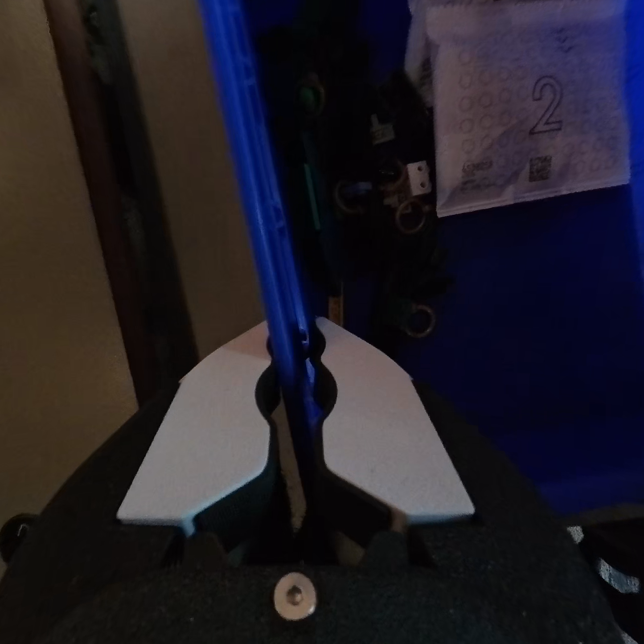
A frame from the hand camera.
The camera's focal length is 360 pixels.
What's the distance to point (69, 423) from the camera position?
6.7 inches or so.

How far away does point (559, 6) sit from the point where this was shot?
The camera is 7.1 inches from point (559, 6).

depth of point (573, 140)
Approximately 7.6 inches.

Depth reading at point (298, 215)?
Around 7.1 inches.

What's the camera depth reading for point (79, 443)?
Point (79, 443) sits about 6.7 inches away.

